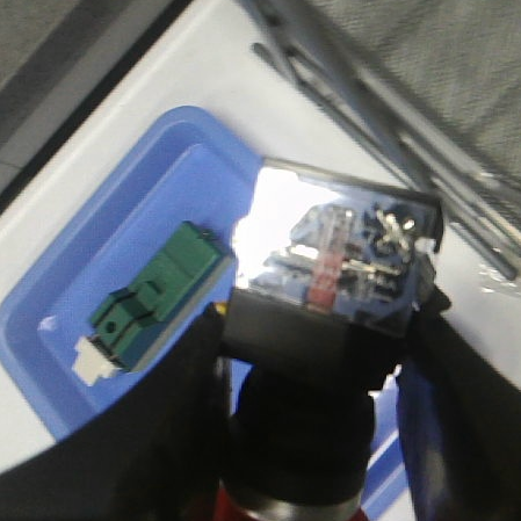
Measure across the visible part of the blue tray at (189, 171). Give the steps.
Real size ≈ 26.3 cm
Opposite edges: (25, 395), (238, 141)
Size in pixels = √((238 − 25)² + (395 − 141)²) = 331 px
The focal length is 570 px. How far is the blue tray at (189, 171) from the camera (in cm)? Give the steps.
Depth = focal length × real size / size in pixels = 570 × 26.3 / 331 = 45.3 cm
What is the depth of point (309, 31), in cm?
21.1
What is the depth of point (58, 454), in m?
0.068
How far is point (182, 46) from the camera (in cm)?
50.6
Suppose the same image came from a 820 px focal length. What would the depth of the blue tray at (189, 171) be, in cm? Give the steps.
Depth = focal length × real size / size in pixels = 820 × 26.3 / 331 = 65.2 cm
